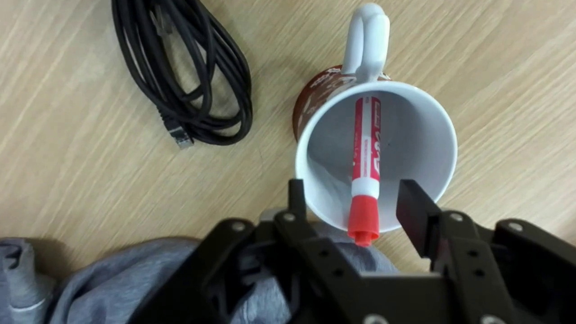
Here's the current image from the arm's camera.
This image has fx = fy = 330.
**Question:** To set a sponge in the opposite half of the image from the part of the grey cloth at (x=99, y=296), should the robot put it in the right or left half?
**Answer:** right

**Question:** Suppose the image is mirrored across its vertical midline. Is the grey cloth at (x=99, y=296) then left or right of centre?
**Answer:** right

